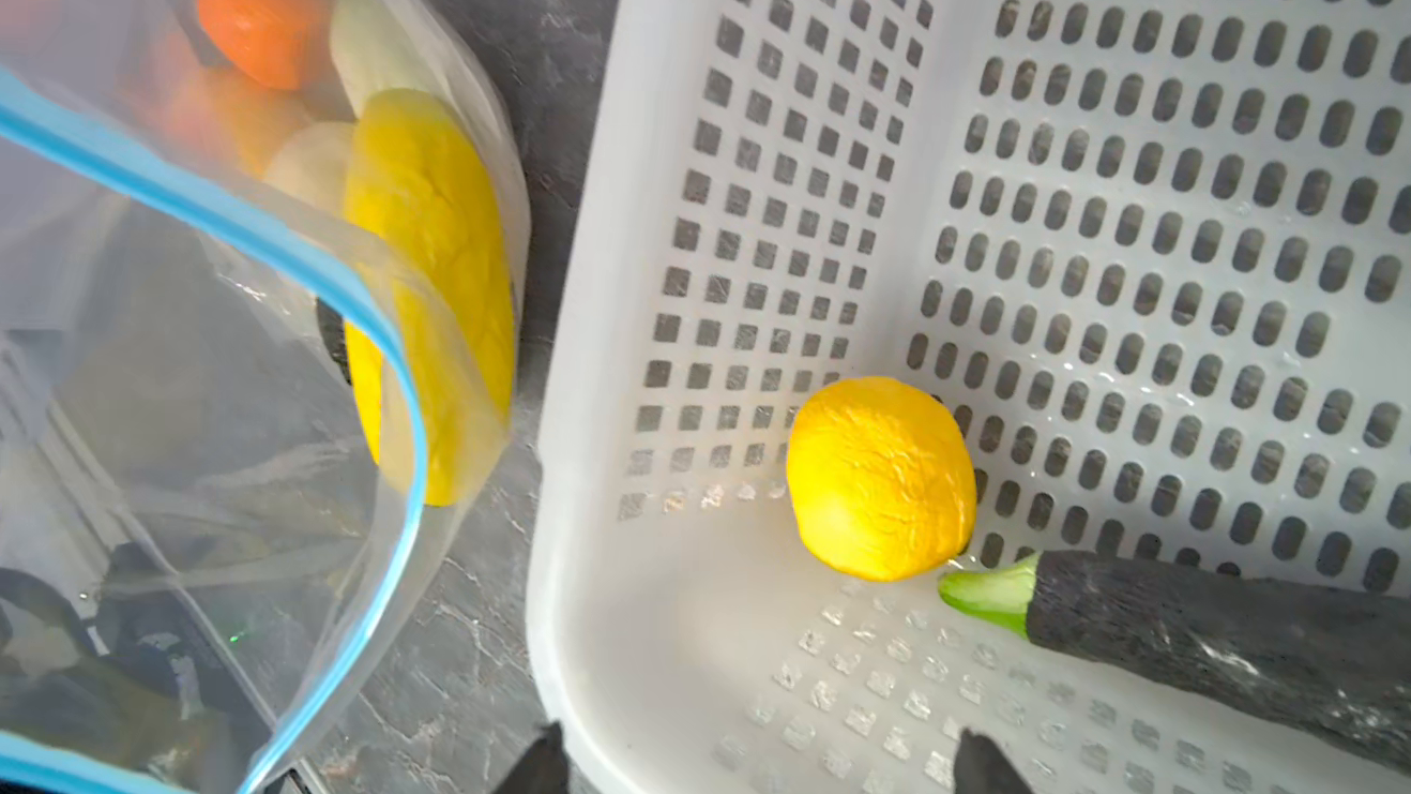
In the picture, does the path from the round yellow toy fruit at [879, 455] to the food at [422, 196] go down or up?
=> up
Toward the round yellow toy fruit at [879, 455]: must the food shift left or right in the frame?
=> right
is the round yellow toy fruit at [879, 455] more than 0.03 meters across
(yes/no)
=> yes
